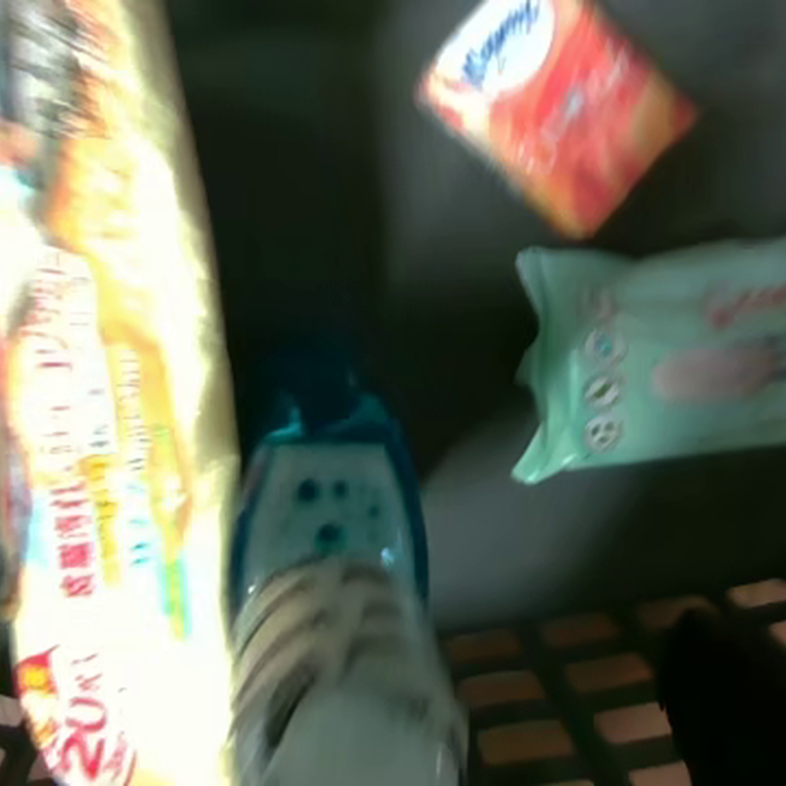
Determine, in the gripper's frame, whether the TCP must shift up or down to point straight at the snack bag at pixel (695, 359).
down
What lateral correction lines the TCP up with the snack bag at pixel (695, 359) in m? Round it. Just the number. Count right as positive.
0.13
